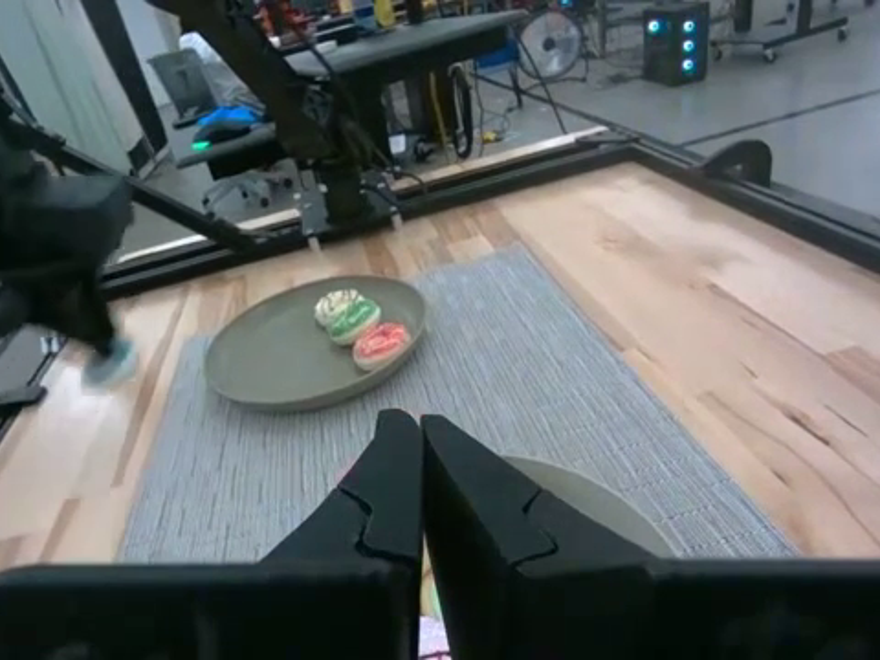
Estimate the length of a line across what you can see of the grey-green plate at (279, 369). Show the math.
Actual size ≈ 19.2 cm
Edge pixels: (207, 382), (426, 309)
Size in pixels = sqrt((426 - 207)^2 + (382 - 309)^2) = 231 px
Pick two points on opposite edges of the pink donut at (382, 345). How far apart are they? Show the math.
Actual size ≈ 4.8 cm
Edge pixels: (357, 361), (405, 328)
Size in pixels = sqrt((405 - 357)^2 + (361 - 328)^2) = 58 px
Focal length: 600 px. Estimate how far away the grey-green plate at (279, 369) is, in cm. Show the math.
Depth = focal length * actual size / size in pixels = 600 * 19.2 / 231 = 49.9 cm
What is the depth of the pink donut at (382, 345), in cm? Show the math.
Depth = focal length * actual size / size in pixels = 600 * 4.8 / 58 = 49.7 cm
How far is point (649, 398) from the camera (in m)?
0.381
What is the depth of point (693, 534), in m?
0.293
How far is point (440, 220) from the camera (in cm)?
72.5
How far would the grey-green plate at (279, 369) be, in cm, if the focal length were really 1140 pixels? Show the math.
Depth = focal length * actual size / size in pixels = 1140 * 19.2 / 231 = 94.8 cm
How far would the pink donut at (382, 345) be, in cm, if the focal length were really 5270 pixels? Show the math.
Depth = focal length * actual size / size in pixels = 5270 * 4.8 / 58 = 436.1 cm
